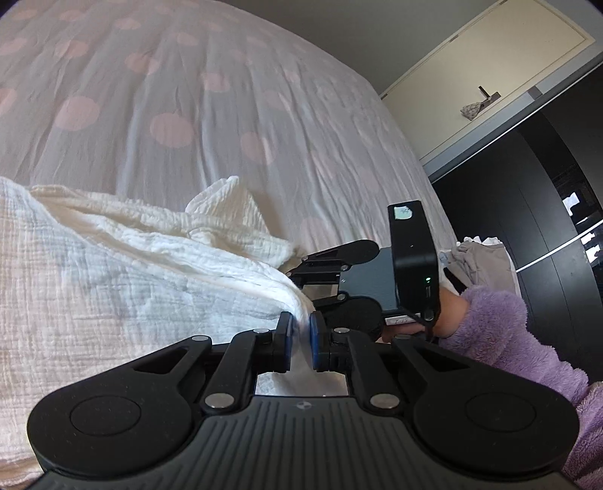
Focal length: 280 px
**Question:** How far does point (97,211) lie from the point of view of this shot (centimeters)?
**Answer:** Looks like 22.6 cm.

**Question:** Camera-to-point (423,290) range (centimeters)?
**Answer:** 19.4 cm from the camera.

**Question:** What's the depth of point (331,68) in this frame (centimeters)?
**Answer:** Maybe 96.3 cm.

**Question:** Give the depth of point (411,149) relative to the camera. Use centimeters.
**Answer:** That's 106.1 cm.

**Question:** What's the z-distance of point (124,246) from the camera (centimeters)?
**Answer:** It's about 21.9 cm away.

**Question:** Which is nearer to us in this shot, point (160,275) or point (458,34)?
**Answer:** That's point (160,275).

